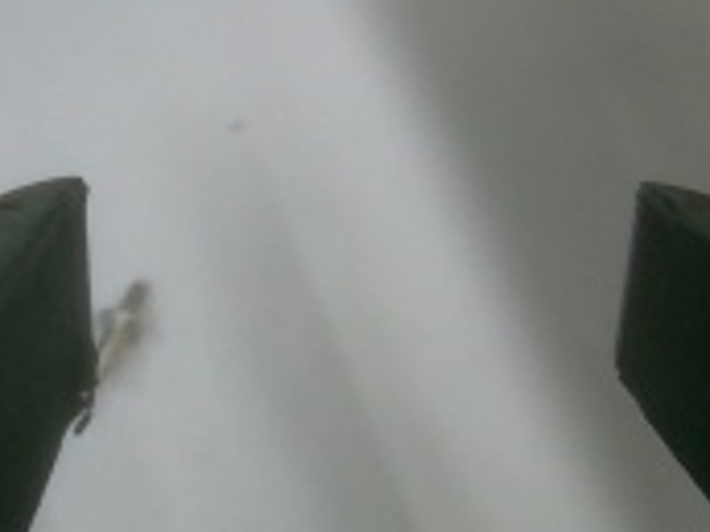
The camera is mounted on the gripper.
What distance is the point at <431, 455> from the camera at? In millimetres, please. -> Looks like 170 mm.
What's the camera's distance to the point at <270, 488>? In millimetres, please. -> 163 mm, roughly.
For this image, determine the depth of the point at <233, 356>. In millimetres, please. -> Depth: 167 mm.
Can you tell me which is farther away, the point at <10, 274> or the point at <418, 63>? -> I think the point at <418, 63>.
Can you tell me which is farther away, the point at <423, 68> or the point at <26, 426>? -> Farther: the point at <423, 68>
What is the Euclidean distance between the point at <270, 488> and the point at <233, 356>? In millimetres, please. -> Roughly 24 mm.
